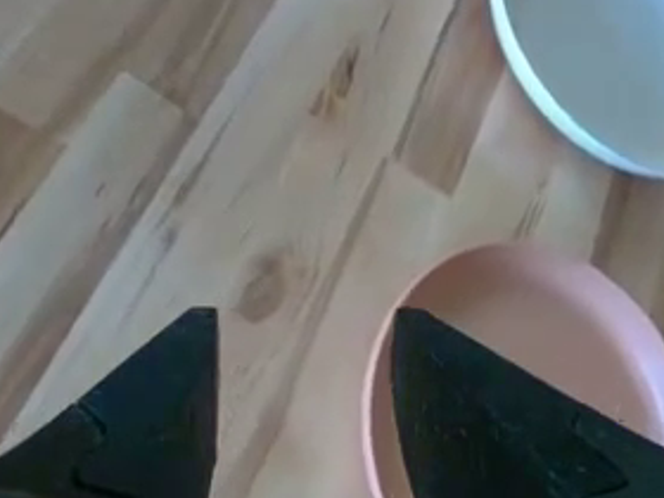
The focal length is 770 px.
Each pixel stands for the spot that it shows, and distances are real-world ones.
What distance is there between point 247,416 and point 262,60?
0.581 feet

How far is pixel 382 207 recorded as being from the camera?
39.4cm

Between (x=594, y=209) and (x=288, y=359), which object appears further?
(x=594, y=209)

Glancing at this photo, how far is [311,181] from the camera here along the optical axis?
38.0cm

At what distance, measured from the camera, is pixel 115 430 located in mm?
69

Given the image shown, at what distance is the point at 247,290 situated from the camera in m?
0.35

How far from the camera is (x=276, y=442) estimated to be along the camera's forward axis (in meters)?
0.34

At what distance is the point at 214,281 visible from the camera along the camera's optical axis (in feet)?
1.13

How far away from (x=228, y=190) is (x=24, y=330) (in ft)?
0.37

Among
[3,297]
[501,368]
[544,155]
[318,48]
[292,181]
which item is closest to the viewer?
[501,368]

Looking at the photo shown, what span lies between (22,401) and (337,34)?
0.25 m

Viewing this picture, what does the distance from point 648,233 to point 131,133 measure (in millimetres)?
306

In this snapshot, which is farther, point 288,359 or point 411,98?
point 411,98

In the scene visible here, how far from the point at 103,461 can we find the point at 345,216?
32.3 centimetres

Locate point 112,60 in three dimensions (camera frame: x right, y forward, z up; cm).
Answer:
(-10.4, 35.1, 8.9)

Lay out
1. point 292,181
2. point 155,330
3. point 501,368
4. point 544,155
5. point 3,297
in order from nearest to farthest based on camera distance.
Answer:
point 501,368, point 3,297, point 155,330, point 292,181, point 544,155

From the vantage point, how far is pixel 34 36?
337 millimetres

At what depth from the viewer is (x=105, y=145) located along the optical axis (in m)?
0.34

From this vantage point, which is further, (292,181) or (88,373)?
(292,181)

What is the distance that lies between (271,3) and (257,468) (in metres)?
0.23

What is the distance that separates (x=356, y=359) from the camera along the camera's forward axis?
0.36 m

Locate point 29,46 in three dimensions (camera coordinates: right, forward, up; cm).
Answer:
(-13.9, 33.5, 9.3)

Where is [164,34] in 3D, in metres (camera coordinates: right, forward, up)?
(-0.083, 0.367, 0.106)
